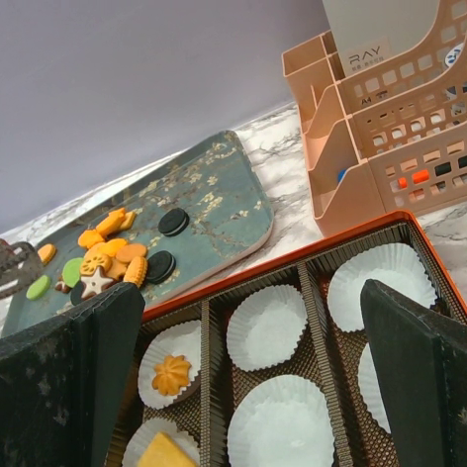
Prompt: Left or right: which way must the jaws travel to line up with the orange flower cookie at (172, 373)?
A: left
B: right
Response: A

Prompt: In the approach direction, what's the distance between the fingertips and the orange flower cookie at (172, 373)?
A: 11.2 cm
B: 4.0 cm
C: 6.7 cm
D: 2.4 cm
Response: C

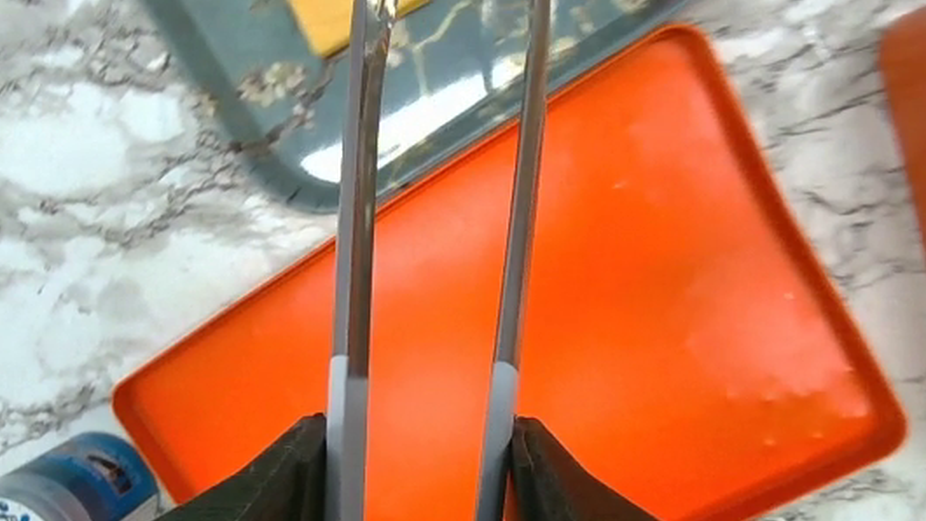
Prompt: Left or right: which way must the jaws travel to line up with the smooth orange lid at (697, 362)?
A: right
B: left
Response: A

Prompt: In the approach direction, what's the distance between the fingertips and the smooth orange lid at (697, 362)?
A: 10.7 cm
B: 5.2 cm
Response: A

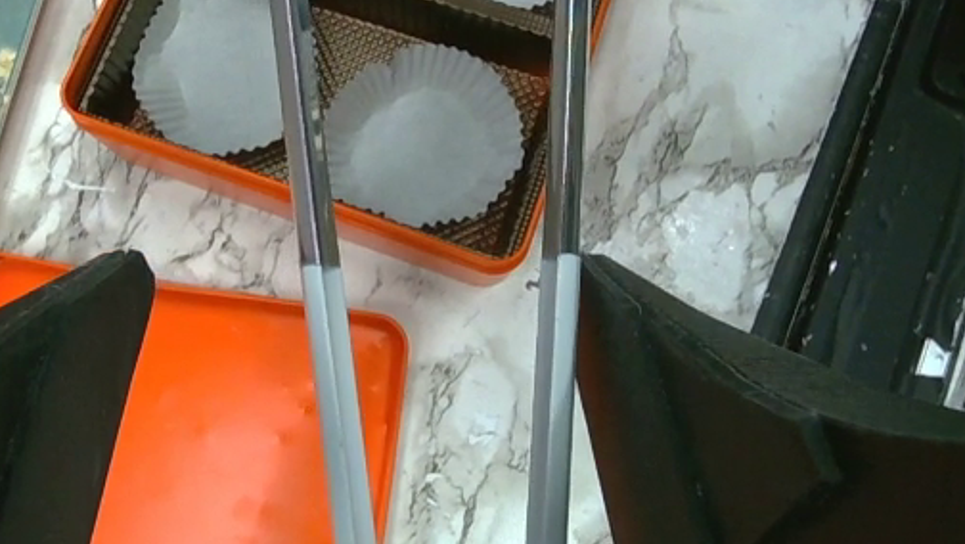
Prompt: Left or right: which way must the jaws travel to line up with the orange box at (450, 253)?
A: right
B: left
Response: A

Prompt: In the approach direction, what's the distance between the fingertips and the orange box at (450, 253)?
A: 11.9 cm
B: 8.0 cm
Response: B

